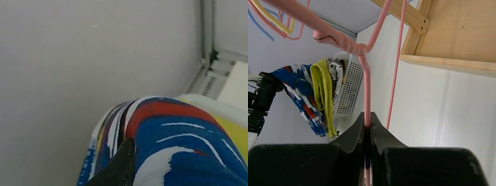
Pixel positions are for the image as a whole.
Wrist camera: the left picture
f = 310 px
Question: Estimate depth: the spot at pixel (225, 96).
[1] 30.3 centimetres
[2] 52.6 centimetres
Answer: 2

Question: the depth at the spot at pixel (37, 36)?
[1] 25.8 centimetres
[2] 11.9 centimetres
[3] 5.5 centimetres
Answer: 1

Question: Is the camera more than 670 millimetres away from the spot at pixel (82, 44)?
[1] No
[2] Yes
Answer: 1

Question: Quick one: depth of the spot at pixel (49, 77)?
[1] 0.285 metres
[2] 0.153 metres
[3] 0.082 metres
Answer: 1

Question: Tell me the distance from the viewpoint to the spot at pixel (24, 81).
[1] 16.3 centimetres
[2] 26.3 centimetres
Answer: 2

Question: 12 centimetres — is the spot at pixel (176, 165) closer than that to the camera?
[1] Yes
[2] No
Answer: 1

